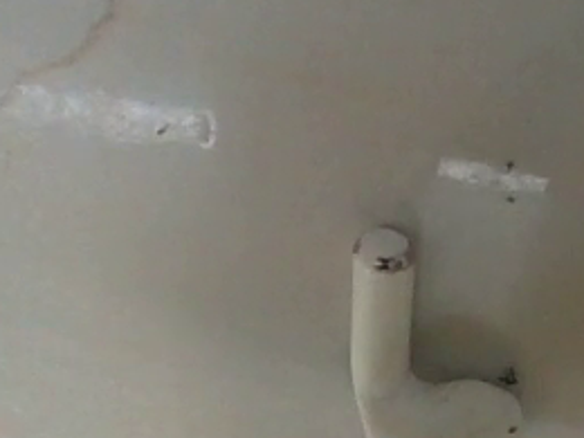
Distance between the point at (x=441, y=153) and the point at (x=526, y=434) please
[1] 6 centimeters
[2] 4 centimeters
Answer:
2
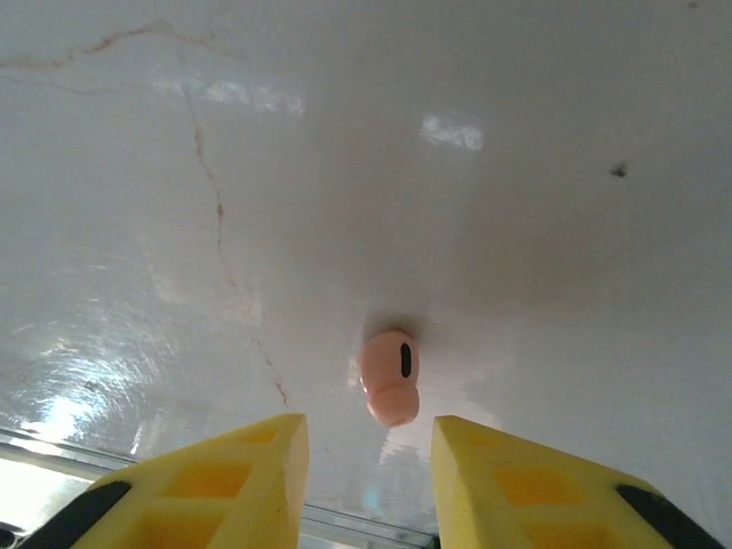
Distance between the point at (x=468, y=485) and the point at (x=414, y=316) please
[1] 1 centimeter
[2] 5 centimeters
[3] 2 centimeters
Answer:
2
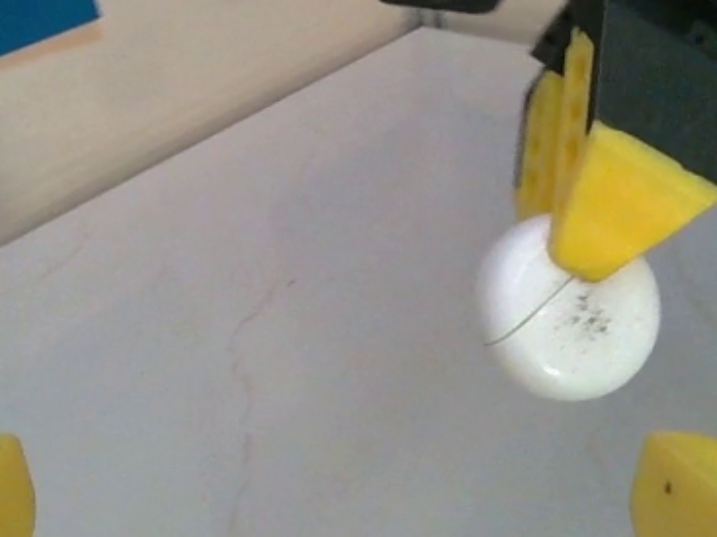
Distance between the point at (x=421, y=51) and the point at (x=16, y=496) please
[1] 186 centimeters
[2] 119 centimeters
[3] 76 centimeters
[4] 293 centimeters
Answer:
3
